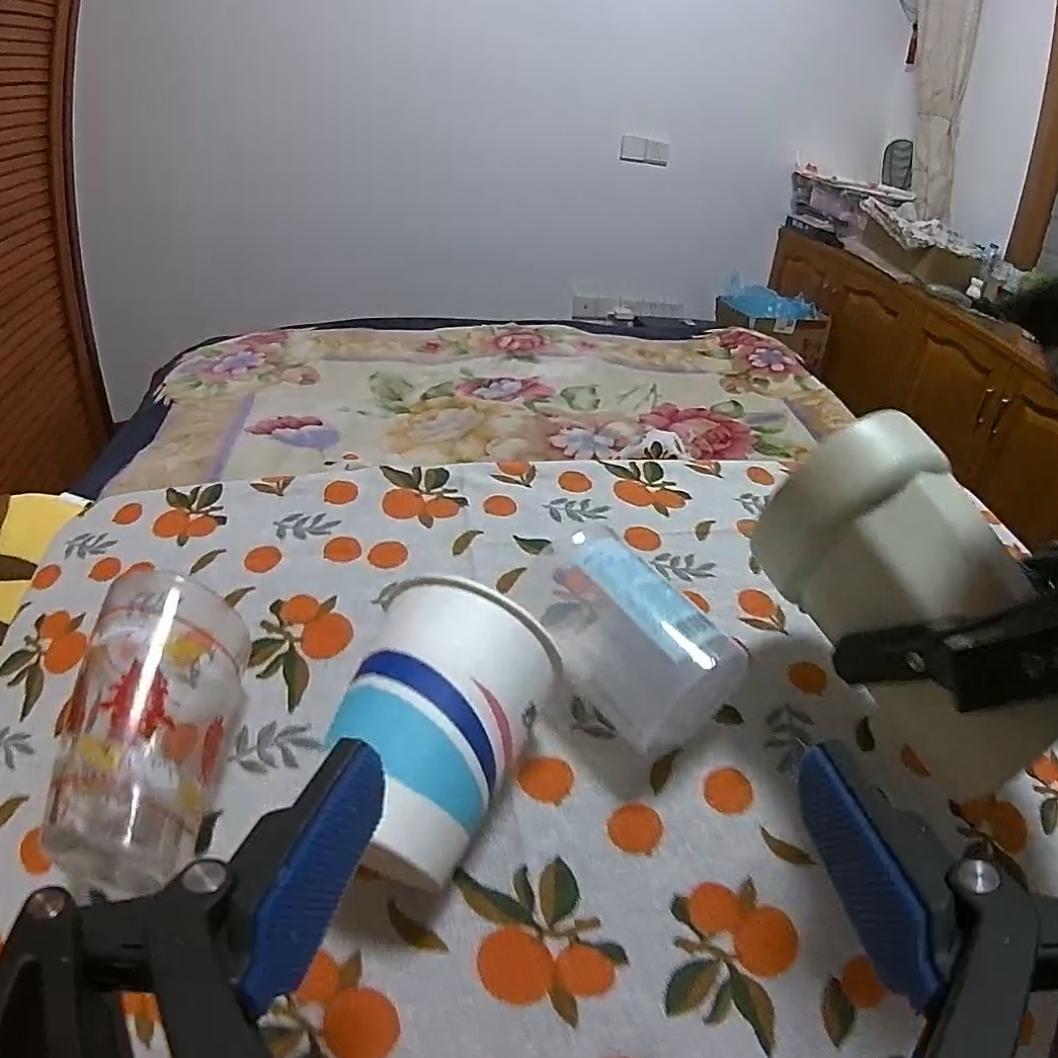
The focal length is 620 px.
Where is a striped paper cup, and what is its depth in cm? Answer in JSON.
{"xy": [456, 678], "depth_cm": 17.8}
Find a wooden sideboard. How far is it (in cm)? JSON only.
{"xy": [967, 377], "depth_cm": 137.9}
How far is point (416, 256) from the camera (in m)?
1.80
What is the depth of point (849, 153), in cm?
186.0
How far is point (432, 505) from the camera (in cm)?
33.7
